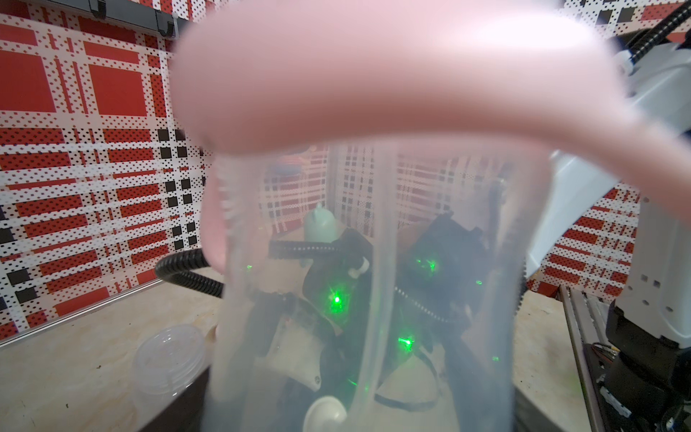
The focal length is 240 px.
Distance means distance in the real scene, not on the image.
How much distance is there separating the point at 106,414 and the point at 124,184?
14.16 inches

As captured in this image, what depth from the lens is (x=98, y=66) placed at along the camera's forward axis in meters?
0.393

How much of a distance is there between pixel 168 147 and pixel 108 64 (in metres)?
0.148

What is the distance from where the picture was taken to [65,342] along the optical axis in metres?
0.365

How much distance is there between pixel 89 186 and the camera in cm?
42.7

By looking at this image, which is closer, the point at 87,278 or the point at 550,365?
the point at 550,365

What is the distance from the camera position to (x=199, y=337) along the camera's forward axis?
0.229 meters

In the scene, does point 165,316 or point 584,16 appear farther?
point 584,16

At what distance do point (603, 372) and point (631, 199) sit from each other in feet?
1.135

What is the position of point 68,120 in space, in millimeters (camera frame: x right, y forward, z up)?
(-446, 385, 138)

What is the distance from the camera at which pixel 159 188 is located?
0.518 meters

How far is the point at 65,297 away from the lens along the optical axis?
0.441 meters

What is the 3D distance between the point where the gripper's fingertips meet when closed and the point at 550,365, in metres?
0.485

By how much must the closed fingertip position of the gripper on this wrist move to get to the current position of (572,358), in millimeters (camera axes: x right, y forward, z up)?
(381, 319, -181)

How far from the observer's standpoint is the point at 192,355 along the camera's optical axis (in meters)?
0.215

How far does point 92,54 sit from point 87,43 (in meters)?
0.014

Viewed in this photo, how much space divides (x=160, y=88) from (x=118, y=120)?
0.091 m

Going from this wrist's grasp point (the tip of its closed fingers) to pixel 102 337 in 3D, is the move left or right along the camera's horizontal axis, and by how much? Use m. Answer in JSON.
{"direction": "left", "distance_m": 0.384}

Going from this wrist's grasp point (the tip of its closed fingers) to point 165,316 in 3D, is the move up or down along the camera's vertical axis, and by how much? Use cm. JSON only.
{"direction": "down", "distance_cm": 11.8}

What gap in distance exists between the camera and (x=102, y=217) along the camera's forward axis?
1.487 ft

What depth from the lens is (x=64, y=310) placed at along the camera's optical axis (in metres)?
0.443

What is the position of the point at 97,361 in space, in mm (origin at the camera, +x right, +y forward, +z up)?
(-354, 340, -194)

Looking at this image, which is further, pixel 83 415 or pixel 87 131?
pixel 87 131

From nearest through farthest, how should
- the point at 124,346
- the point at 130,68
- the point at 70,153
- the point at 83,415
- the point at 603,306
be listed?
the point at 83,415 → the point at 124,346 → the point at 70,153 → the point at 130,68 → the point at 603,306

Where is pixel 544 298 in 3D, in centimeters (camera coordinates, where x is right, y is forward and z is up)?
(44.7, 55.5, -18.2)

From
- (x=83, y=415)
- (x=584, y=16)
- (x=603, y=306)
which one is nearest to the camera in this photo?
(x=83, y=415)
